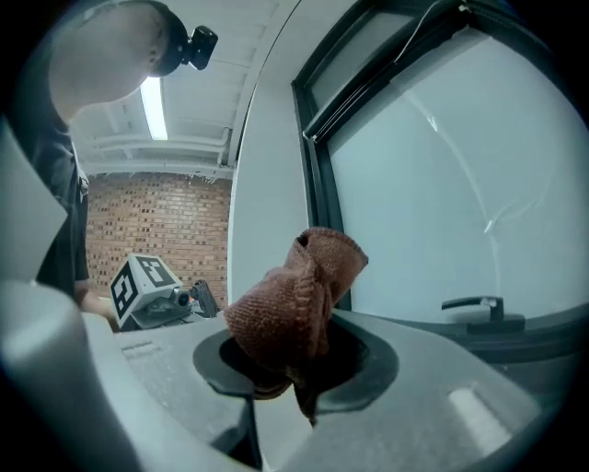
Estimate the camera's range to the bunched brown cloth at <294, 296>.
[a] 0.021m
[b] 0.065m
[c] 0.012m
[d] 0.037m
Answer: [b] 0.065m
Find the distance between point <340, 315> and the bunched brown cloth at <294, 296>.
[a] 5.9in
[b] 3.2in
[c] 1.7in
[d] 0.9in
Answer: [c] 1.7in
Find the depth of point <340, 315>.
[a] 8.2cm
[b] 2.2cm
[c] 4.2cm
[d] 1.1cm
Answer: [a] 8.2cm
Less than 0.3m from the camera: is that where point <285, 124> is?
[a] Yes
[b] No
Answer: [b] No
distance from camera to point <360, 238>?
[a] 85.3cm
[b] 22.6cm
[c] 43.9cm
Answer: [c] 43.9cm
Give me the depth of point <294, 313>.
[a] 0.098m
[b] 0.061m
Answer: [b] 0.061m
